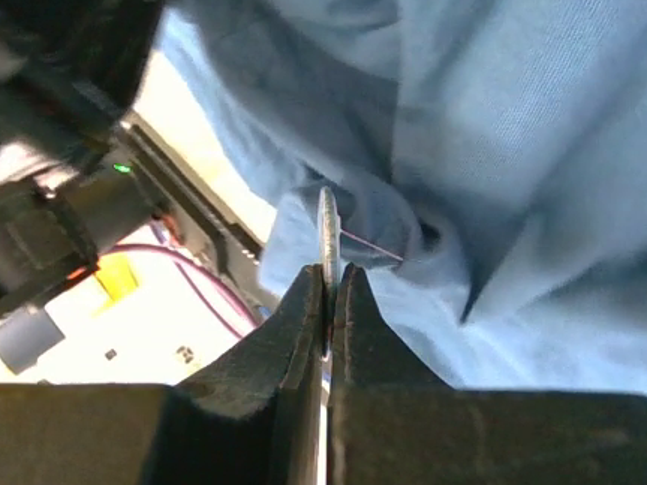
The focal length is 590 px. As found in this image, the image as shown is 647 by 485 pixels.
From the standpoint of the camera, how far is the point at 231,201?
38.2 centimetres

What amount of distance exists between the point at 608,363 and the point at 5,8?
0.21m

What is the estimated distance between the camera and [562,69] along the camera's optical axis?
0.373ft

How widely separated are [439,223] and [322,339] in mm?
86

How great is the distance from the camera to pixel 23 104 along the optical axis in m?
0.17

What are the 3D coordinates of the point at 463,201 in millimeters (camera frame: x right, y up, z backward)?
(41, 12, -168)

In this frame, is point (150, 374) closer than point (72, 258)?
No

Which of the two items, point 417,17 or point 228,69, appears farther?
point 228,69

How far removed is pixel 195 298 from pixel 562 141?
536 millimetres

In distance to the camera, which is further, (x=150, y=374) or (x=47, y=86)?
(x=150, y=374)

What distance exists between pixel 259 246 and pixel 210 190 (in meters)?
0.05

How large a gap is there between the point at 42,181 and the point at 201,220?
121 mm

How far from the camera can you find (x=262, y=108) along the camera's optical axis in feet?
0.67

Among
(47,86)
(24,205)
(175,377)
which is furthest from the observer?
(175,377)

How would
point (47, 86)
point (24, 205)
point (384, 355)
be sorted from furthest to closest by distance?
point (24, 205), point (47, 86), point (384, 355)

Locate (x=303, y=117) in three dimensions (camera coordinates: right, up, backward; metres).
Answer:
(-0.007, 0.042, -0.197)

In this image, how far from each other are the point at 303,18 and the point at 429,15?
0.05 meters

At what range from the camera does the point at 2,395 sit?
0.115ft

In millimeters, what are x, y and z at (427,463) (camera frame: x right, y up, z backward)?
(6, -12, -31)

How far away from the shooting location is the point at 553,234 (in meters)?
0.15

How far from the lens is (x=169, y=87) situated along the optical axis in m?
0.34

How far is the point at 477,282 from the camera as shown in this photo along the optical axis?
0.621 ft

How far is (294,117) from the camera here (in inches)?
7.79
